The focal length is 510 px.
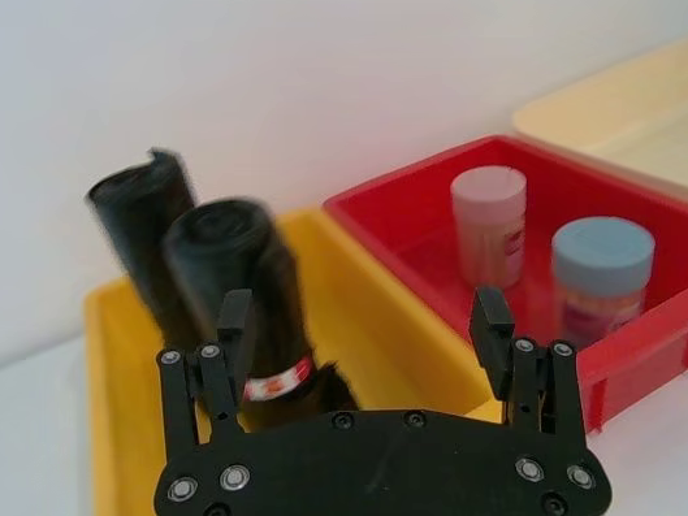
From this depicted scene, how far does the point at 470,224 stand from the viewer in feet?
1.050

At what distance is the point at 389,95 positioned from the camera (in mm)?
473

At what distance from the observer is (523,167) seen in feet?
1.319

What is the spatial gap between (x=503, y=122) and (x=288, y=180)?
256 mm

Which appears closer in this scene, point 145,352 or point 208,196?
point 145,352

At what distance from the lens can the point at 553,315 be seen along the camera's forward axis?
33.2 cm

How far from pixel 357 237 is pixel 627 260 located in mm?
169

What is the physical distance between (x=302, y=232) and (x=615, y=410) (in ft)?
0.751

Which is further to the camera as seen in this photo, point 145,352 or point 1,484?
point 145,352

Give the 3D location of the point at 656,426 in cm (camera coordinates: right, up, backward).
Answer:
(16.3, -8.8, -26.2)

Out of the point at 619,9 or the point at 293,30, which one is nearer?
the point at 293,30

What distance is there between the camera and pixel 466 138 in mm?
534

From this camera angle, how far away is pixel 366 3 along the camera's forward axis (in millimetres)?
425

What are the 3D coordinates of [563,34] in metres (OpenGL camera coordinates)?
(0.232, 0.236, -0.526)

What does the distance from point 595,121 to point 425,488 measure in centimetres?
53.4

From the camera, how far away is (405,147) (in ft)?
1.654

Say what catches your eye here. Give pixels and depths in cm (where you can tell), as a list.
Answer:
- pink-lidded jar [488,222]: 31.3 cm
- yellow bin [119,438]
- red bin [671,335]: 22.4 cm

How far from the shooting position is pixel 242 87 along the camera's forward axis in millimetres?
407
